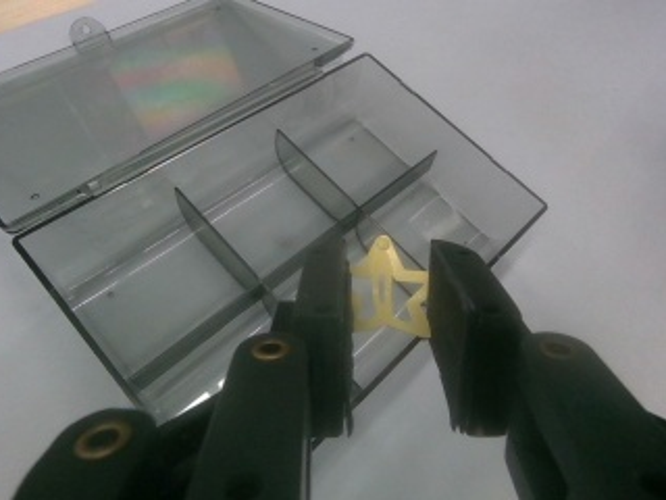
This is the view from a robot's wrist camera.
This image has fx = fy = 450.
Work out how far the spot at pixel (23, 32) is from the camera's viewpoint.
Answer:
255 millimetres
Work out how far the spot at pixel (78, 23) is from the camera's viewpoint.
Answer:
257 millimetres
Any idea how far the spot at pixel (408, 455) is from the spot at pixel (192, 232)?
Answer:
140 millimetres
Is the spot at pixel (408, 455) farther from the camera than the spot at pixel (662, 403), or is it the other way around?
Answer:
the spot at pixel (662, 403)
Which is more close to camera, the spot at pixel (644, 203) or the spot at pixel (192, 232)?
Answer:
the spot at pixel (192, 232)
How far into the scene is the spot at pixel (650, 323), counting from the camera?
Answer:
240 millimetres
